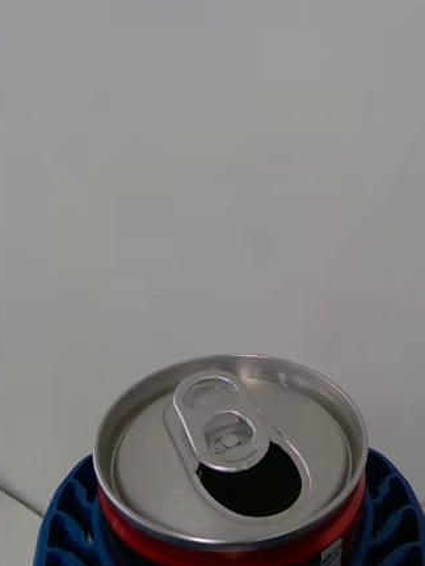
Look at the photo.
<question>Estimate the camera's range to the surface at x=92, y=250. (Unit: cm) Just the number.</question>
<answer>29.8</answer>
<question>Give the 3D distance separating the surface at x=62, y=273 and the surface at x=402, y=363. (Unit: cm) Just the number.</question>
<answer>21.0</answer>
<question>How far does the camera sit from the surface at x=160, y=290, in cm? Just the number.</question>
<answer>27.8</answer>
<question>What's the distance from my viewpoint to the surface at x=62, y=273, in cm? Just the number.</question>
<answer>32.5</answer>
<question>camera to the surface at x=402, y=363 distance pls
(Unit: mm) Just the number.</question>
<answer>211</answer>
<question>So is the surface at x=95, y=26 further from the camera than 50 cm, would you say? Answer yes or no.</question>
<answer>No.</answer>
